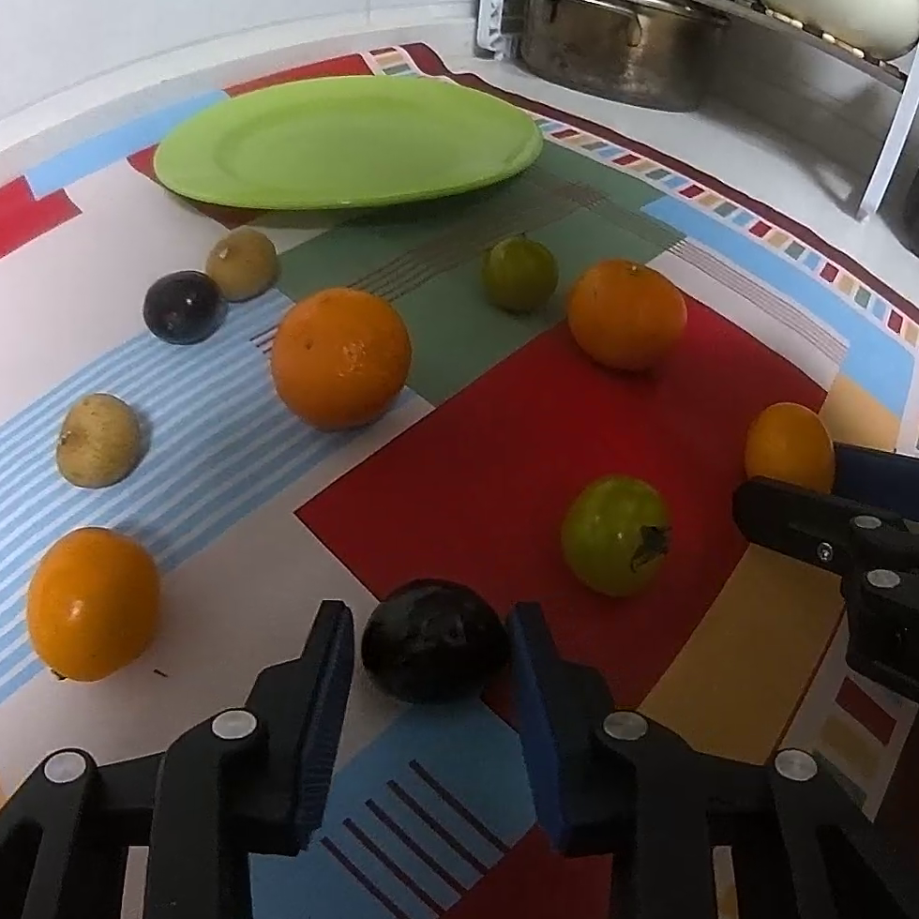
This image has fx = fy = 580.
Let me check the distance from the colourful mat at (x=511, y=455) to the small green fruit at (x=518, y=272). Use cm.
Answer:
around 7.2 cm
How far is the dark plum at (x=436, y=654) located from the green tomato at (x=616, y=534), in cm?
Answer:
around 5.0 cm
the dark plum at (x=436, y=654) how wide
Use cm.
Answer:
around 2.8 cm
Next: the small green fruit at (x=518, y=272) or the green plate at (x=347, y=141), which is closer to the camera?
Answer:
the small green fruit
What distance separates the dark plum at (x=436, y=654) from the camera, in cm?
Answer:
around 11.1 cm
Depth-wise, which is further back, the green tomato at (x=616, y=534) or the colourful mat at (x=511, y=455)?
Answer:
the colourful mat
